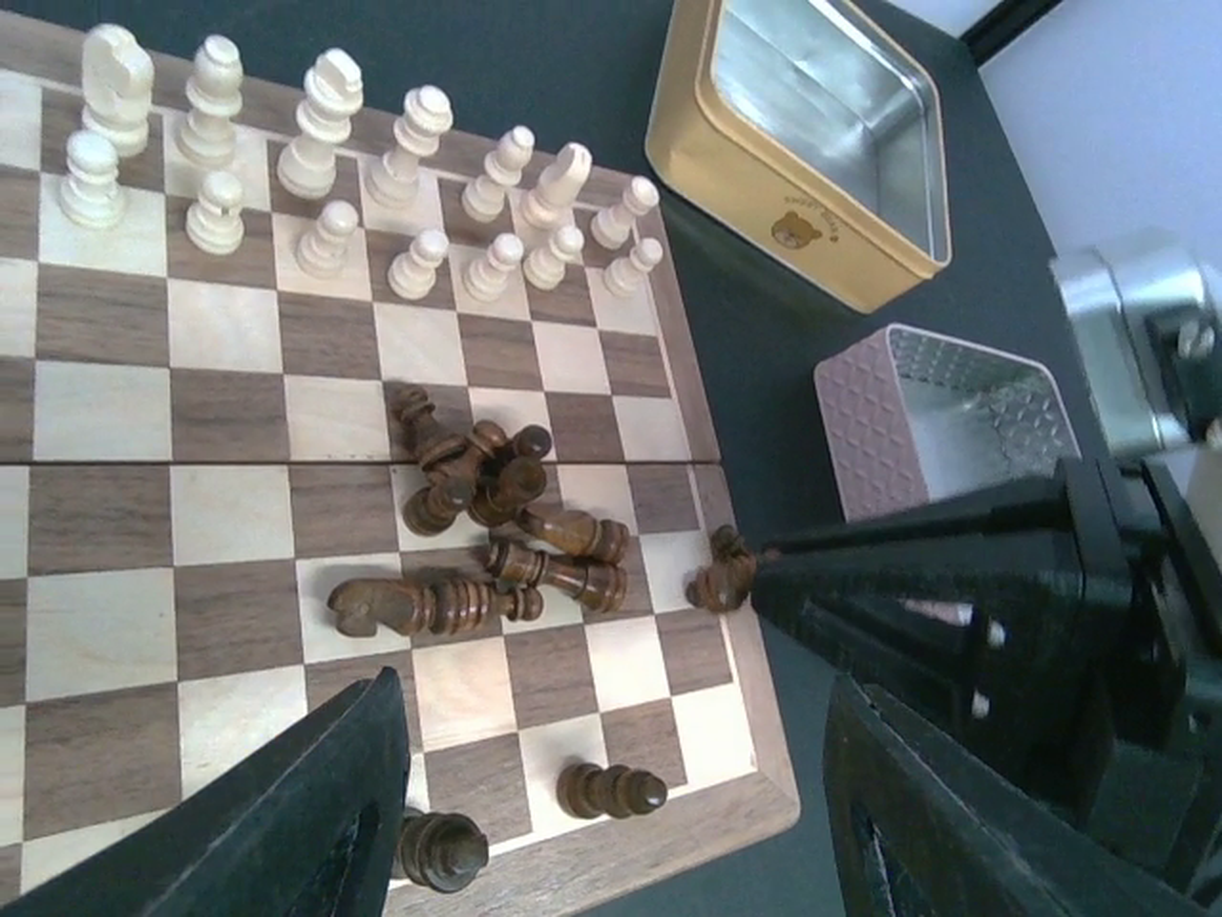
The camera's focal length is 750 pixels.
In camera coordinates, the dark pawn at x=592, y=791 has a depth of 22 centimeters.
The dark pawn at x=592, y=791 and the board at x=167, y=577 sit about 13 centimeters from each other.
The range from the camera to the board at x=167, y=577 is 19 centimeters.
